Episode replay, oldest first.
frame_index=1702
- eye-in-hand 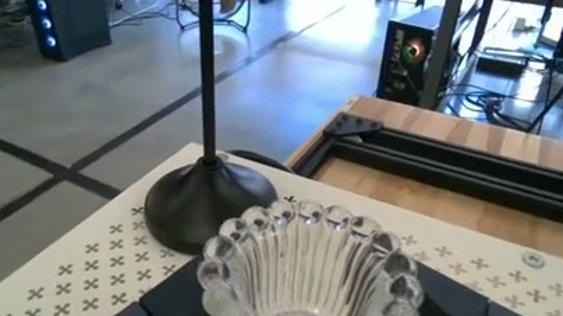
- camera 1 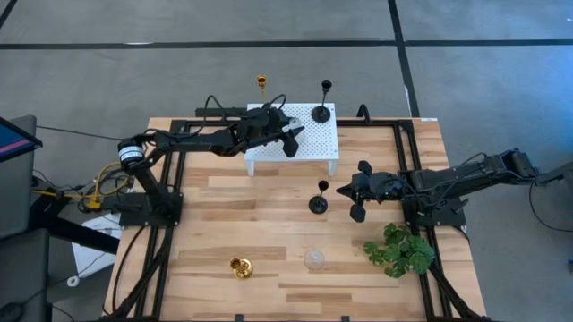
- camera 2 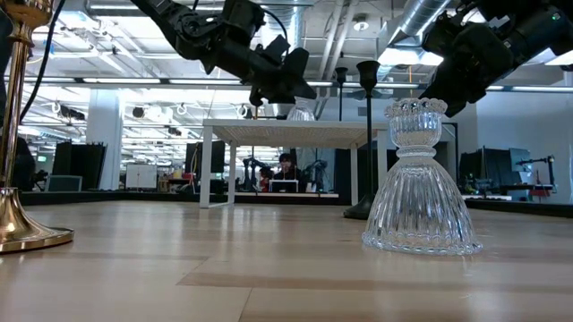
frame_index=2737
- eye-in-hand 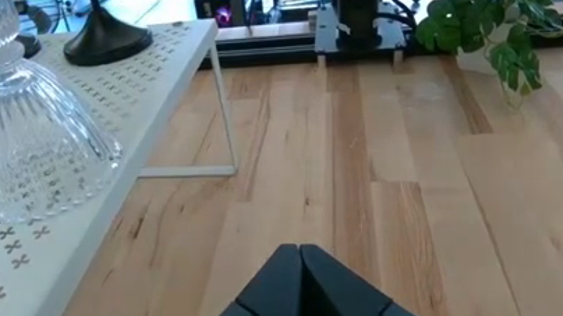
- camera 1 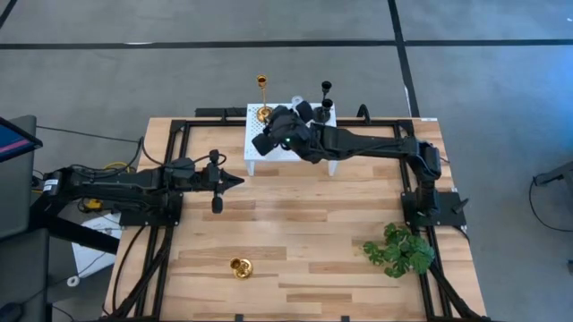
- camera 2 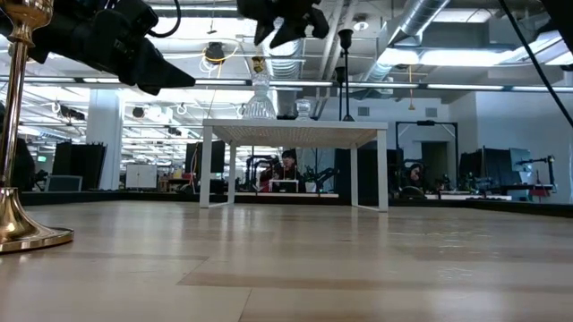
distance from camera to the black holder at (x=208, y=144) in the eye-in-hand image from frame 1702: 21 centimeters
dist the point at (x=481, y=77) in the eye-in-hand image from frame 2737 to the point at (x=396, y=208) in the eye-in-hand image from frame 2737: 30 centimeters
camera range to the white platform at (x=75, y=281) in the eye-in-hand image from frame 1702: 19 centimeters
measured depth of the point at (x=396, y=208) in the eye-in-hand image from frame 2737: 41 centimeters
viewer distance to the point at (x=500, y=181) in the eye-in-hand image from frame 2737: 43 centimeters
